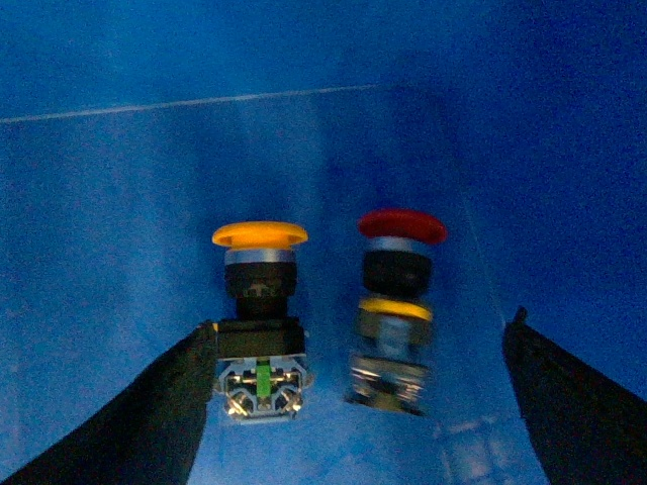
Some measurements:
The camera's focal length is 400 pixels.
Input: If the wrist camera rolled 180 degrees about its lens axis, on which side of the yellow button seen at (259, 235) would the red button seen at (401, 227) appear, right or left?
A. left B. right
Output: A.
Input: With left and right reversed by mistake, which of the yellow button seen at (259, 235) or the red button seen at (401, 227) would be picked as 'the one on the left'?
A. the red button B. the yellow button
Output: A.
